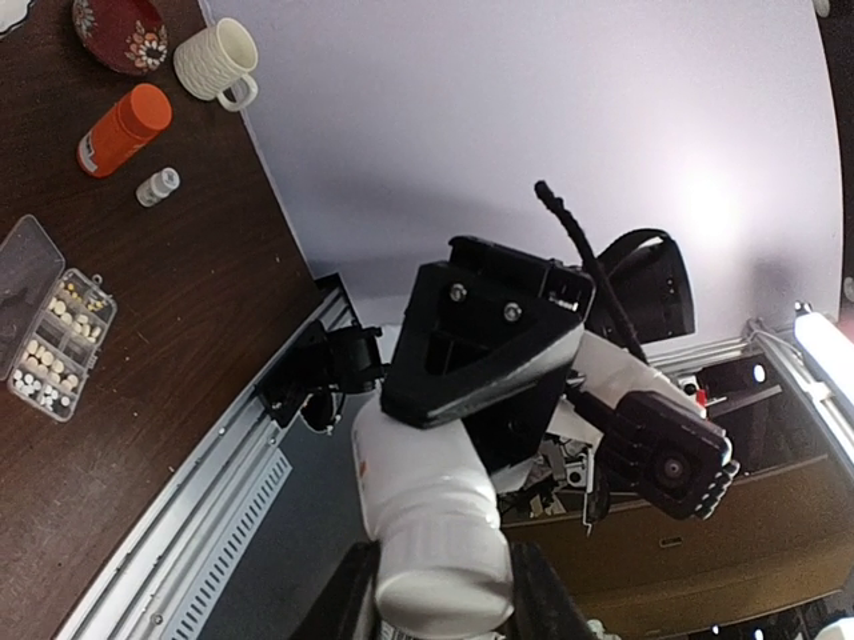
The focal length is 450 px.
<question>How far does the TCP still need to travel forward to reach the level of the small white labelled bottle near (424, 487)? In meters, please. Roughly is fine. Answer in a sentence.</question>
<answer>In the gripper's forward direction, the gap from the tips to the small white labelled bottle near (424, 487) measures 0.01 m.</answer>
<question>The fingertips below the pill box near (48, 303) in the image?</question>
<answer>Yes.</answer>
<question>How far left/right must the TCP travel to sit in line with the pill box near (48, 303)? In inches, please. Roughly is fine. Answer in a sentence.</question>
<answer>The lateral shift required before the jaws line up with the pill box near (48, 303) is 13 in left.</answer>
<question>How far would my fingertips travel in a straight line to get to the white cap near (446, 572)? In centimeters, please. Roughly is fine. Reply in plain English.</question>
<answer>Straight-line range from the fingertips to the white cap near (446, 572): 2 cm.</answer>
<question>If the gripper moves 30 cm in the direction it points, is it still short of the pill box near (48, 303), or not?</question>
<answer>no</answer>
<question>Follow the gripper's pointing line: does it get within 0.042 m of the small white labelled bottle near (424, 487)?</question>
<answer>yes</answer>
